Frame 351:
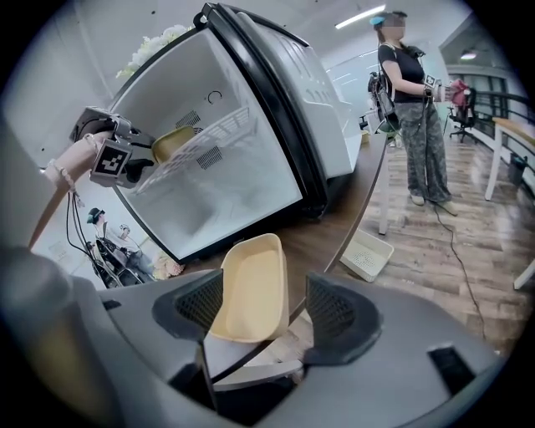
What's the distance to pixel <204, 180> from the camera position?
43.2 centimetres

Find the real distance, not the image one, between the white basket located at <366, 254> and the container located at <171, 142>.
120.0 centimetres

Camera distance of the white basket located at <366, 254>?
76.6 centimetres

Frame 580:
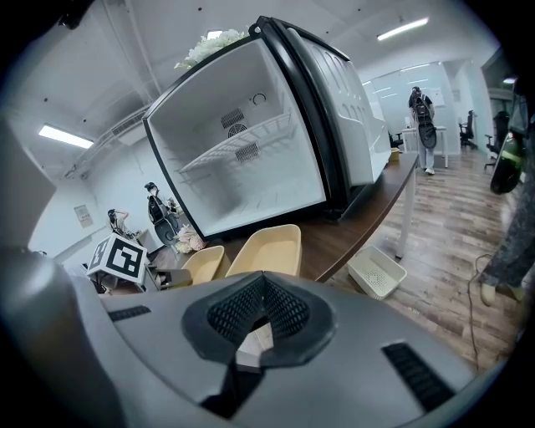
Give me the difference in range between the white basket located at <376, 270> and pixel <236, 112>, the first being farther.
29.8 centimetres

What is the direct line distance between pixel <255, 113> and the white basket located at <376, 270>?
120.9 centimetres

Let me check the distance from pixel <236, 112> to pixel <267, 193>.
33.7 centimetres

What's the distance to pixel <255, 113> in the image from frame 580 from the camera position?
39.4 centimetres

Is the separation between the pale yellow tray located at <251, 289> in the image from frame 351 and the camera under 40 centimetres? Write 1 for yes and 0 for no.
1

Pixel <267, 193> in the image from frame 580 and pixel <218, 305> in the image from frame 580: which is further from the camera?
pixel <267, 193> in the image from frame 580

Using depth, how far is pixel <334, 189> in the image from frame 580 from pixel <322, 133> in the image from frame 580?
11.3 centimetres

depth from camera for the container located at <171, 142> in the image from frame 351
21.8 centimetres

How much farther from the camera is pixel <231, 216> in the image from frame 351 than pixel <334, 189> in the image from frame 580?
11.5 centimetres

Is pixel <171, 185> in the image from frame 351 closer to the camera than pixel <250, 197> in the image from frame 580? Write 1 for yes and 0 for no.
1

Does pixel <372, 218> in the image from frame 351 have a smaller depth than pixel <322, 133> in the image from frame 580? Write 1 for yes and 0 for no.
0

